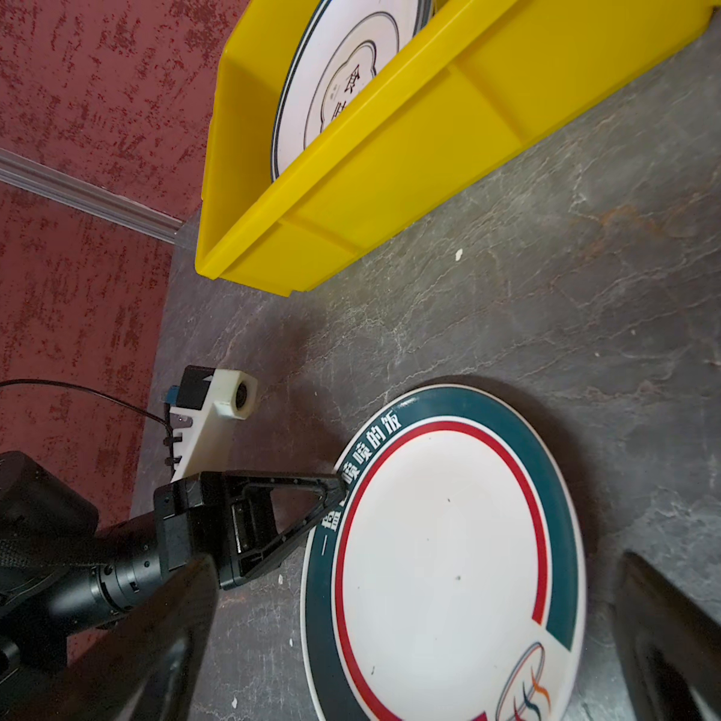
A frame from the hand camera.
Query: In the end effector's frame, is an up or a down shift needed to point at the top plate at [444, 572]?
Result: down
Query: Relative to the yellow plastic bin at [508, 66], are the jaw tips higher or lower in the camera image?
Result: Lower.
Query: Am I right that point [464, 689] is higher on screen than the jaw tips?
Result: No.
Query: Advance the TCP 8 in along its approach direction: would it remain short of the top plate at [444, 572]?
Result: No.
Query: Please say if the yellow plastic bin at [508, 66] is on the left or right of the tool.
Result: right
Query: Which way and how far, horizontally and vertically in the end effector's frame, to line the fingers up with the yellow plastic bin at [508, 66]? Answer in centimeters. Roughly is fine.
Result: right: 5 / up: 12
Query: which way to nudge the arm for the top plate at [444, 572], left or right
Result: right
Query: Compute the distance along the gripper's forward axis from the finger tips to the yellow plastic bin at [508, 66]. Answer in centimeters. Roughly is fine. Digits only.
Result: 16
